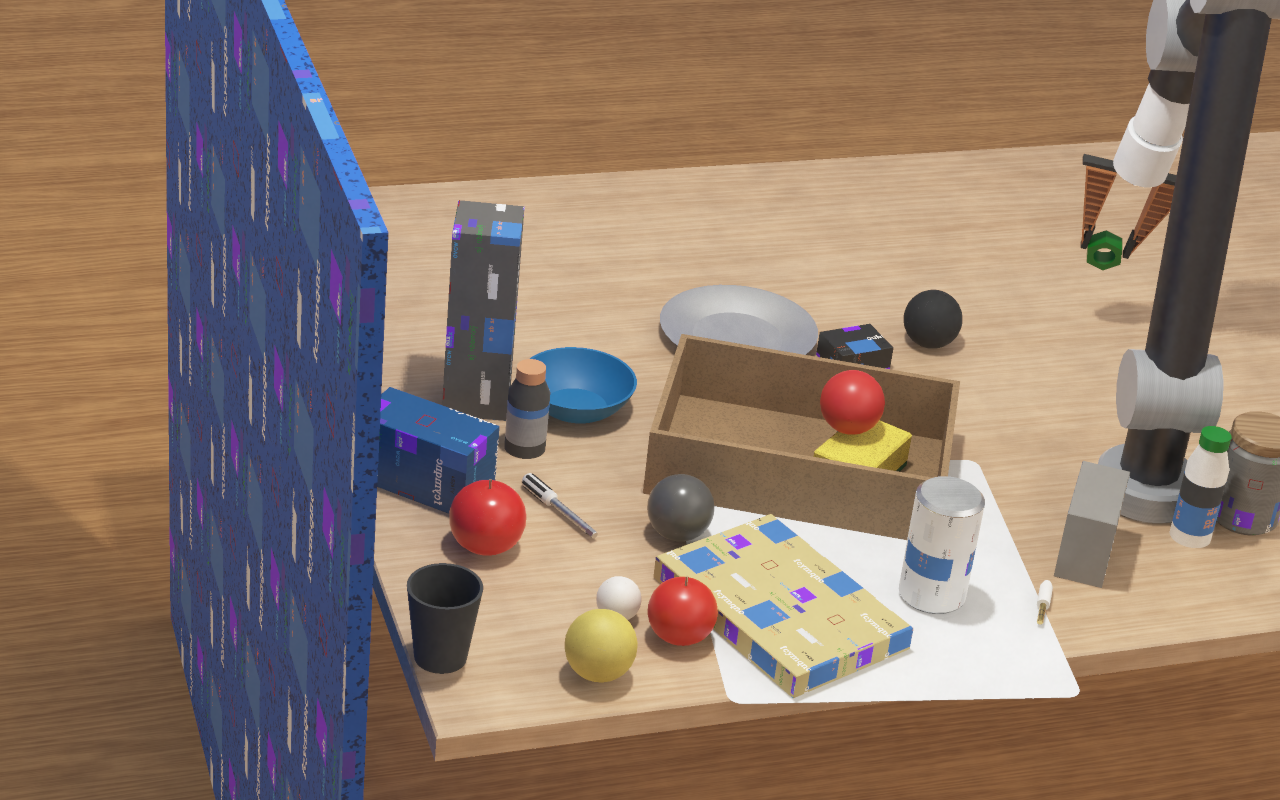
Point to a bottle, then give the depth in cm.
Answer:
(1202, 489), 253.7 cm

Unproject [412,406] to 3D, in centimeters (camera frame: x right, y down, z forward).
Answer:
(-22.8, 0.7, 252.2)

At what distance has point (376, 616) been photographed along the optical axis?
3.382 meters

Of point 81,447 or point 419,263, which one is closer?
point 419,263

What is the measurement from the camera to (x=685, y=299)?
2875 mm

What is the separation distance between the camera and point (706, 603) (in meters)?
2.333

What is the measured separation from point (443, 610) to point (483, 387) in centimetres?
44.1

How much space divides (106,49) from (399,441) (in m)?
2.506

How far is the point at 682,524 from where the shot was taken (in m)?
2.462

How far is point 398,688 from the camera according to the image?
3.259m

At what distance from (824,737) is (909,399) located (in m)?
0.725

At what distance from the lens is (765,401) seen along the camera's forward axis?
271.1 centimetres

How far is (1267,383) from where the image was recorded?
9.410 ft

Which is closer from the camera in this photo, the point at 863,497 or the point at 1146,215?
the point at 863,497

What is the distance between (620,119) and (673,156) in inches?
6.55

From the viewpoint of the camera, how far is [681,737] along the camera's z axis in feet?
10.594

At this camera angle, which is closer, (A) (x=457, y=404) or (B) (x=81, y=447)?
(A) (x=457, y=404)

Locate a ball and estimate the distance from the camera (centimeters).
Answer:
[601, 645], 226.2 centimeters

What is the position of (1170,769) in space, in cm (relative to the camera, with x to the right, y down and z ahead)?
(68.7, 47.9, 326.6)
